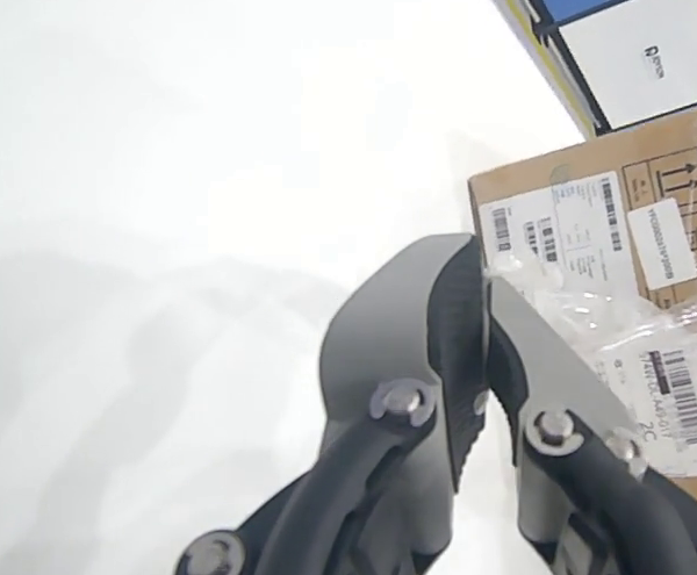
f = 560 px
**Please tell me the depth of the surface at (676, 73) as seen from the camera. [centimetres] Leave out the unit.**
328

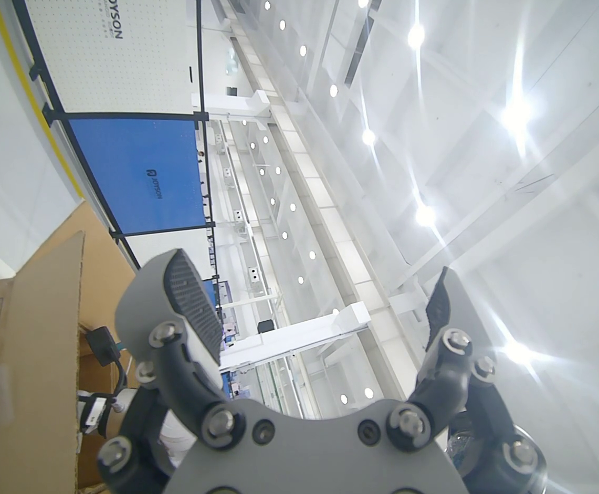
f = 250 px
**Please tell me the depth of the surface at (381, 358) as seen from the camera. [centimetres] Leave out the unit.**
772

